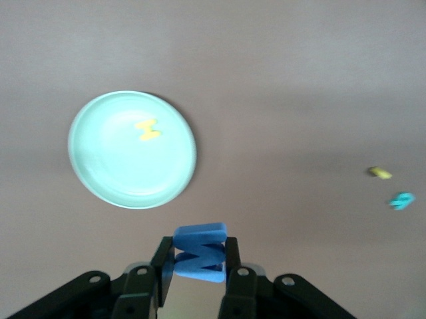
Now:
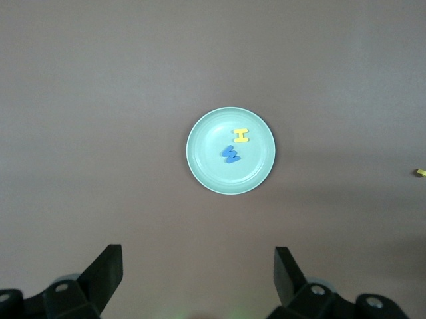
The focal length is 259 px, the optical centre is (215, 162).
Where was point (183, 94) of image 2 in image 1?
[58, 70]
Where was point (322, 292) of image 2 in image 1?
on the gripper
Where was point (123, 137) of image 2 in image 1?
out of view
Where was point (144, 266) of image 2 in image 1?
[43, 295]
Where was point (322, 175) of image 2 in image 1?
[260, 177]
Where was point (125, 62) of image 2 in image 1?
out of view
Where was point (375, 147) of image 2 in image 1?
[325, 142]
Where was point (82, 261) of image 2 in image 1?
out of view
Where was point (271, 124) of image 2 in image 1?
[190, 113]
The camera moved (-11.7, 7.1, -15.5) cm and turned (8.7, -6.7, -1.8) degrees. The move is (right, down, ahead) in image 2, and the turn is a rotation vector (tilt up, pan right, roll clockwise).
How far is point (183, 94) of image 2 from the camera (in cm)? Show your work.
Match in image 1: (58, 70)
Lens distortion: small
Corrected for the turn = (58, 70) rotated by (-8.7, 6.7, 1.8) degrees = (104, 112)
Shift in x = 104 - 183 = -79 px
Pixels from centre = 104 - 215 = -111 px
Depth = (focal length * move right - pixels from centre * move ahead) / shift = (259 * (-11.7) - (-111) * (-15.5)) / (-79) = (-3030.3 - 1720.5) / (-79) = -4750.8 / (-79) = 60.1 cm
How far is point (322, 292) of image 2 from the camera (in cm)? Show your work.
Match in image 1: it moves with the camera, so can't triangulate
Depth ~ 10.2 cm
